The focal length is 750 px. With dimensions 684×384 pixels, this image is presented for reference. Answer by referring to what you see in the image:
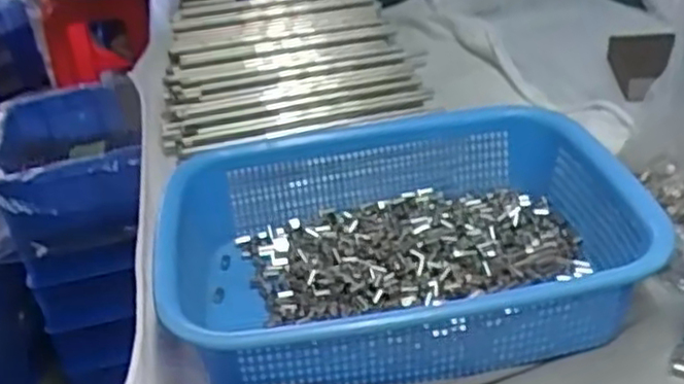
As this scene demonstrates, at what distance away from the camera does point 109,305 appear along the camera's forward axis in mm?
1155

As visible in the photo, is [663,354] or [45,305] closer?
[663,354]

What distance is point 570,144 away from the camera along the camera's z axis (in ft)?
1.71

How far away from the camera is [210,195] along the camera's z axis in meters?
0.52

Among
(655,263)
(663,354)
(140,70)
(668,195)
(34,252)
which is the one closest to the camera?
(655,263)

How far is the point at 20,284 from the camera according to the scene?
3.764ft

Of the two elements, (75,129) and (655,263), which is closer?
(655,263)

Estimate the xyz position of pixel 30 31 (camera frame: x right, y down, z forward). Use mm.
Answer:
(-733, -378, 1761)

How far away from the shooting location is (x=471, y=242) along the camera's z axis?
0.51m

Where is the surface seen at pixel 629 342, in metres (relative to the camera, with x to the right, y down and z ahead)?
(0.170, 0.089, 0.445)

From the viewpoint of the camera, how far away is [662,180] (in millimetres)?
516

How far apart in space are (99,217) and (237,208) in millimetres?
606

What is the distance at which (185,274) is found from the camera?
1.665 ft

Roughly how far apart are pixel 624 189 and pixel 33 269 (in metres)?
0.89

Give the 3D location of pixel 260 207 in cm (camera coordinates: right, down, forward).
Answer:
(-5.8, 1.1, 53.6)

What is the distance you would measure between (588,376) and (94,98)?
0.93 meters

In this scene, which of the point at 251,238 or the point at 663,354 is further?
the point at 251,238

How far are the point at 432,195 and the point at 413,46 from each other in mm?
198

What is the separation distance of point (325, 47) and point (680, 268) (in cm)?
36.5

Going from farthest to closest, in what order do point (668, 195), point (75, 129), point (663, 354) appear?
point (75, 129) > point (668, 195) > point (663, 354)

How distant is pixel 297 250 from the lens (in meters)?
0.52

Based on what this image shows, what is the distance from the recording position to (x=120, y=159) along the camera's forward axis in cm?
103.0

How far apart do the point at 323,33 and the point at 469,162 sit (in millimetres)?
218
